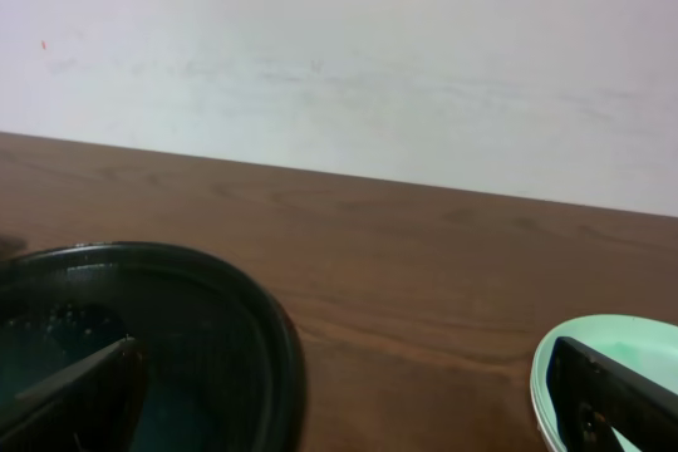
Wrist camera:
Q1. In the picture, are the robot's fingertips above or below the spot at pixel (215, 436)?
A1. Above

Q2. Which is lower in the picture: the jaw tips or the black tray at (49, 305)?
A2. The jaw tips

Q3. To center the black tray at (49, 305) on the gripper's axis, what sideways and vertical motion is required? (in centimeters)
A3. Left: 25.7 centimeters, then down: 14.1 centimeters

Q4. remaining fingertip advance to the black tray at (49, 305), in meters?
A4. Approximately 0.219 meters

